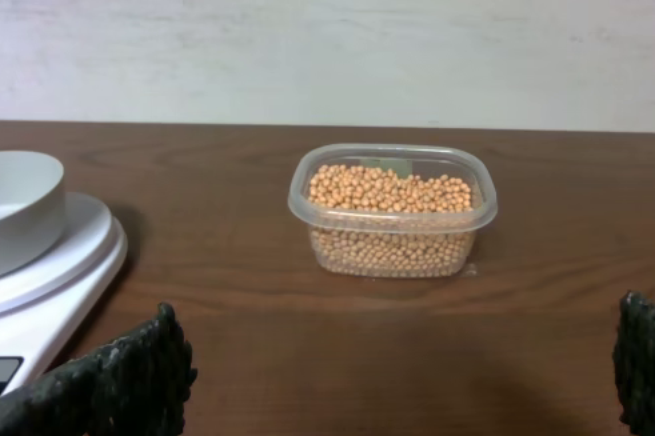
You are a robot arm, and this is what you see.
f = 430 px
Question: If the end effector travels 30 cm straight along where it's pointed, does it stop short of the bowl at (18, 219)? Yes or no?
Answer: no

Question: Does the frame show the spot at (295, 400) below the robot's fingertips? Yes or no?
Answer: Yes.

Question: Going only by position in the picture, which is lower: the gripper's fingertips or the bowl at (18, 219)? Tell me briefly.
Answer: The gripper's fingertips are lower in the picture.

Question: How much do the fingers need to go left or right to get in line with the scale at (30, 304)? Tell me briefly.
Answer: Maybe 24.3 cm left.

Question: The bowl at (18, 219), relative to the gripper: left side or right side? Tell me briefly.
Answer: Easy: left.

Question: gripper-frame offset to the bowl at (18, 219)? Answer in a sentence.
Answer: It's 23.8 cm left, 5.6 cm down and 16.7 cm forward in the gripper's frame.

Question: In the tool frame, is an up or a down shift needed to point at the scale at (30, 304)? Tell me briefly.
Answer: Move the gripper down.

